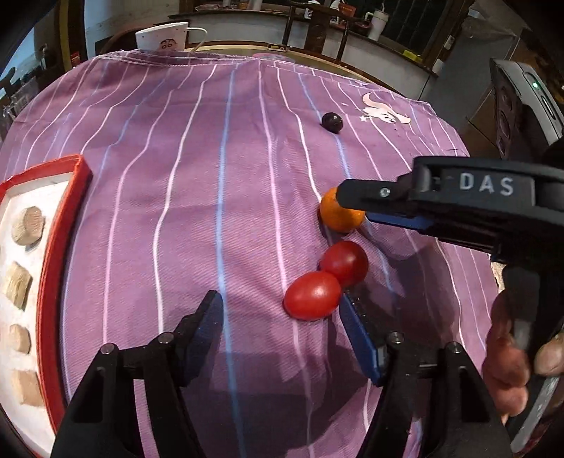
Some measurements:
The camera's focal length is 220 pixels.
* **width of the red tomato @ (314,295) in scene:** 3.4 centimeters.
* **estimated depth of the red tomato @ (314,295):** 11.7 centimeters.
